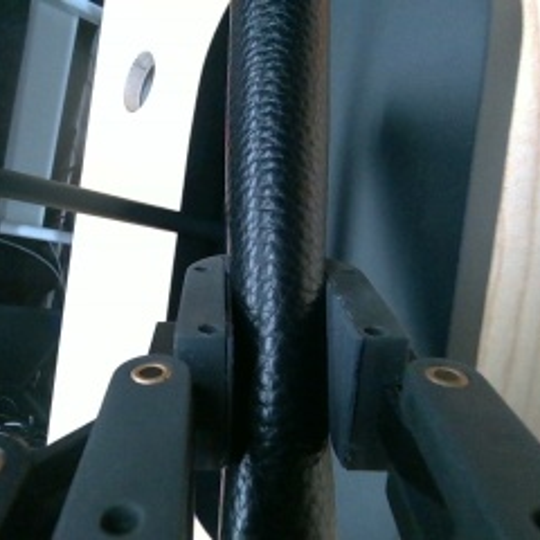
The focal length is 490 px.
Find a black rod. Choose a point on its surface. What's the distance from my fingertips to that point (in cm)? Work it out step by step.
Where the fingertips would meet: at (264, 302), depth ~ 11.4 cm
Black rod: at (277, 496), depth ~ 8.5 cm
Forward = object depth - fingertip depth = 8.5 - 11.4 = -2.9 cm
Right of the fingertips ~ 0.0 cm
Down from the fingertips ~ 3.2 cm
Total distance = sqrt(forward**2 + right**2 + down**2) = sqrt((-2.9)**2 + 0.0**2 + 3.2**2) = 4.3 cm
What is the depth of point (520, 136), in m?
0.172
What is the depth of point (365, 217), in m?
0.211
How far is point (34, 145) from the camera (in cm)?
159.2
